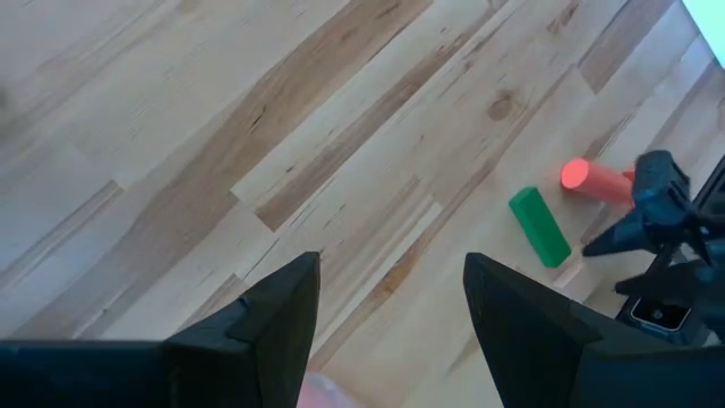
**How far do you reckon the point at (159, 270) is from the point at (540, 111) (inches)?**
14.0

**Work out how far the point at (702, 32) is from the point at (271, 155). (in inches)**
20.5

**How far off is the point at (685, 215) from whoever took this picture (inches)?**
10.3

